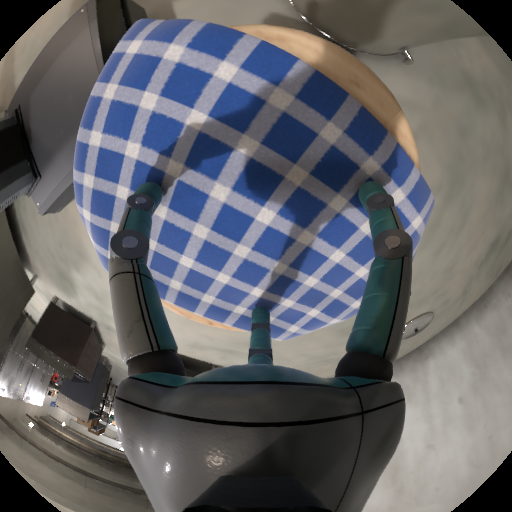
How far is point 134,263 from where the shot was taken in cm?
6.2

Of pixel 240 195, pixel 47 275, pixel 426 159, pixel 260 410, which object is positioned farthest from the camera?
pixel 47 275

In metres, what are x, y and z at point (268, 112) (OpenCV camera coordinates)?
(0.007, -0.078, 0.085)

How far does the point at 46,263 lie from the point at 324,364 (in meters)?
2.441

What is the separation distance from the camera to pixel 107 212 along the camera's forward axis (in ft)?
0.393

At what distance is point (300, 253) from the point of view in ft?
0.477

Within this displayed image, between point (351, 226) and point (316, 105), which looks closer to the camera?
point (316, 105)

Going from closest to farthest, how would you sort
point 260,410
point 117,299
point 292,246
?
point 260,410
point 117,299
point 292,246

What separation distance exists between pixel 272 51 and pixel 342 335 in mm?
1381

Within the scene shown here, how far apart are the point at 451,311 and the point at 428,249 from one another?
1.204m

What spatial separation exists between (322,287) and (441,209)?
86.1 centimetres

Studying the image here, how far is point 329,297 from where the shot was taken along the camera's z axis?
17.8 centimetres

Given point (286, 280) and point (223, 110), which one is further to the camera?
point (286, 280)

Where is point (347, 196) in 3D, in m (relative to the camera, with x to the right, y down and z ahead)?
(0.061, -0.039, 0.114)

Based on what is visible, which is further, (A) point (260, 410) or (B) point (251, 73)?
(B) point (251, 73)

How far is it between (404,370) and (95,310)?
3.178 metres

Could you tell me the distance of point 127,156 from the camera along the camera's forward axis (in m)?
0.097

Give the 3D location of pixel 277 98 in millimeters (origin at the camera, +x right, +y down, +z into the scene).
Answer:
(12, -84, 79)

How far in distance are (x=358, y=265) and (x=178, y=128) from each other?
16.9 cm

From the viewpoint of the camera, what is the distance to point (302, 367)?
1527mm

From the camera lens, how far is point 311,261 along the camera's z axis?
0.492ft

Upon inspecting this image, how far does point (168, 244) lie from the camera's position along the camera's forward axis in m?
0.142

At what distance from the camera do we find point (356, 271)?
0.156m
